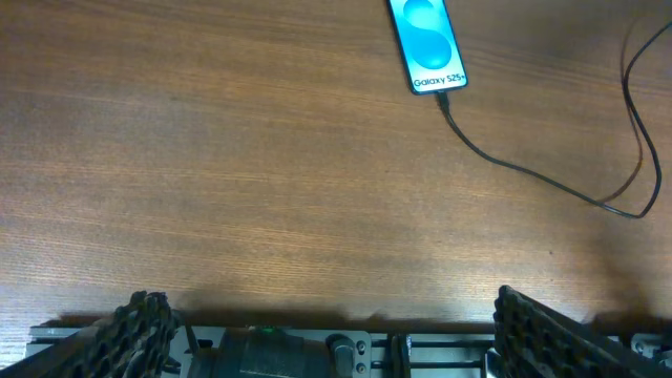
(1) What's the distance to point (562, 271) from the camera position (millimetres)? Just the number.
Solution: 407
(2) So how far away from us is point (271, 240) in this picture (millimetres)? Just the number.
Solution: 356
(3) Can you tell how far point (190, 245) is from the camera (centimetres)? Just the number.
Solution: 34.2
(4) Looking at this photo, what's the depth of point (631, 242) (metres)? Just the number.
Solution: 0.432
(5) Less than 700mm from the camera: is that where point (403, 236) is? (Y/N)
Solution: Y.
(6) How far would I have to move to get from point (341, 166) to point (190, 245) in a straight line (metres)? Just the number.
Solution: 0.178
